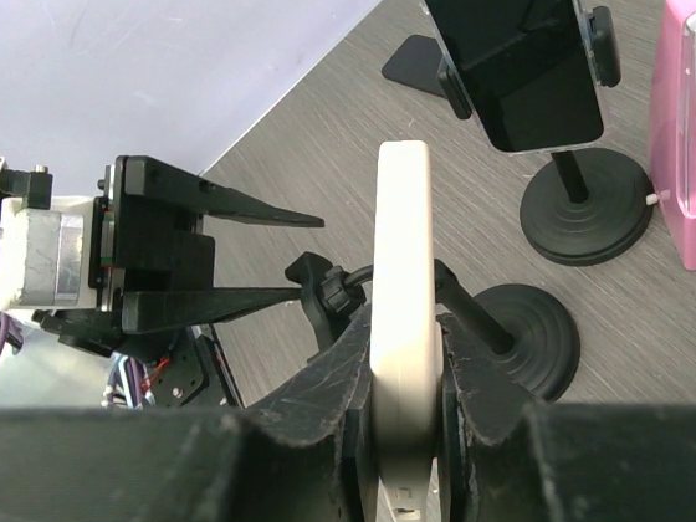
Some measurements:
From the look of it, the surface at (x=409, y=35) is 70.6 centimetres from the camera.
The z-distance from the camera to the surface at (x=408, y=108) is 64.2 centimetres.
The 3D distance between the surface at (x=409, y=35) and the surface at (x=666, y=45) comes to 47.7 centimetres.
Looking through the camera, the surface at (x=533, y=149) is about 32.2 centimetres away.
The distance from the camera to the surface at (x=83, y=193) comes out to 85.4 centimetres.
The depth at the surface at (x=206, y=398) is 60.9 centimetres.
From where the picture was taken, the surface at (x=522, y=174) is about 50.4 centimetres away.
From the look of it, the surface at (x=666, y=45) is 27.4 centimetres from the camera.
